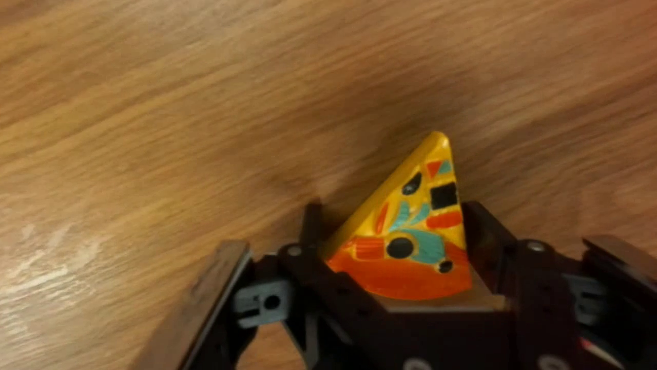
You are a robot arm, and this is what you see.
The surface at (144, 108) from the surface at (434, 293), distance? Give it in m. Approx. 0.141 m.
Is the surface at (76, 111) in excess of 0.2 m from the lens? No.
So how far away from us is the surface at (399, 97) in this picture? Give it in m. Approx. 0.156 m.
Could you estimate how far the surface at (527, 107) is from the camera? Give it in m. Approx. 0.159 m.
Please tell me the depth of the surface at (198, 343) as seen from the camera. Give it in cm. Approx. 8.3 cm.
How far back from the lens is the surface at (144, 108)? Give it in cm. Approx. 15.6 cm.
